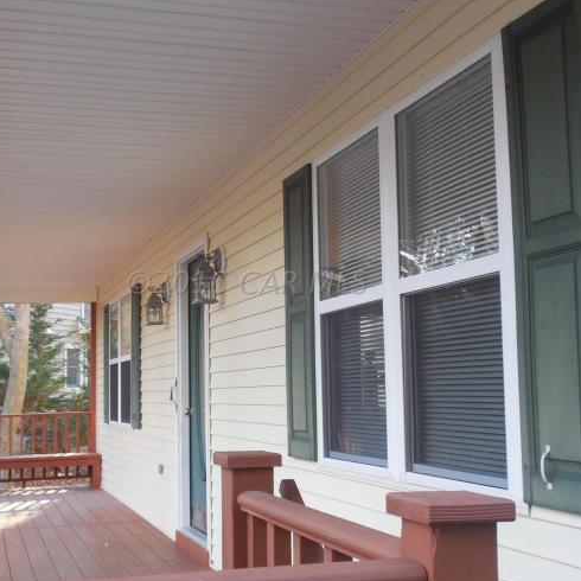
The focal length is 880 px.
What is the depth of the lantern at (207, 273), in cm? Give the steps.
Endpoints: (209, 250), (204, 305)
Physical size ≈ 35.3 cm
Apparent size = √((209 − 204)² + (305 − 250)²) = 55 px
Distance from the camera = focal length × physical size ÷ apparent size = 880 × 35.3 ÷ 55 = 564.8 cm
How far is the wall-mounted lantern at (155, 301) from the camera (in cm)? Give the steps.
Endpoints: (162, 281), (154, 326)
Physical size ≈ 37.8 cm
Apparent size = √((162 − 154)² + (326 − 281)²) = 46 px
Distance from the camera = focal length × physical size ÷ apparent size = 880 × 37.8 ÷ 46 = 723.1 cm
